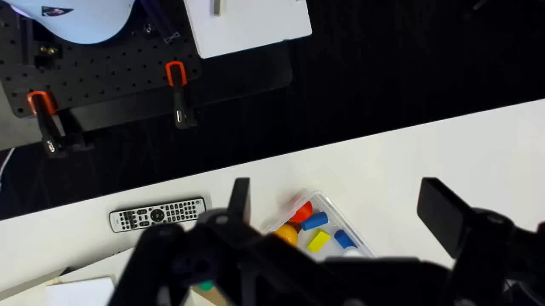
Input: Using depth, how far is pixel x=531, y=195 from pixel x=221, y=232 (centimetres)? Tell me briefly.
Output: Close to 105.9 centimetres.
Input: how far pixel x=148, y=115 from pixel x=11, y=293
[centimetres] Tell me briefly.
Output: Roughly 50.7 centimetres in a straight line.
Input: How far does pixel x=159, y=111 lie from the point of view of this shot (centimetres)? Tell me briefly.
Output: Roughly 56.0 centimetres from the viewpoint.
